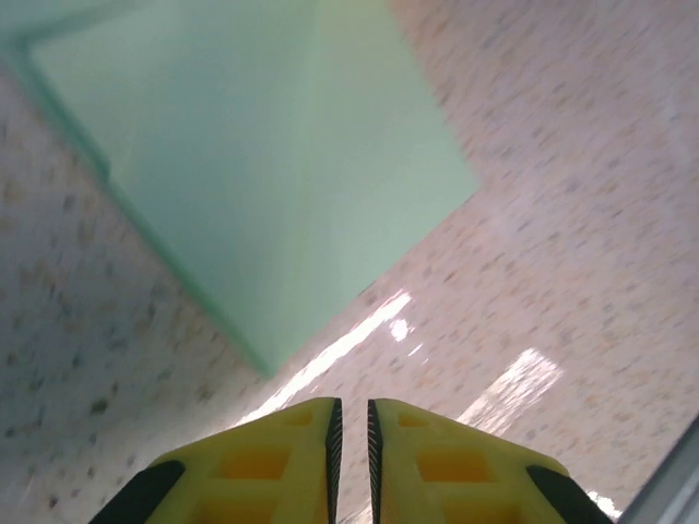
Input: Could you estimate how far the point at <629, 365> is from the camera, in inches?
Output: 7.7 inches
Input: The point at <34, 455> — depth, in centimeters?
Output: 9.6 centimeters
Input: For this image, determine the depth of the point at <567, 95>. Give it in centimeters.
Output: 16.4 centimeters
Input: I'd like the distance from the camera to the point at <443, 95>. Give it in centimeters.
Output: 13.8 centimeters
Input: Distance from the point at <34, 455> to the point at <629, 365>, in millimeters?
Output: 226 millimeters
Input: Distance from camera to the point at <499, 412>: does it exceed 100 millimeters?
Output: yes
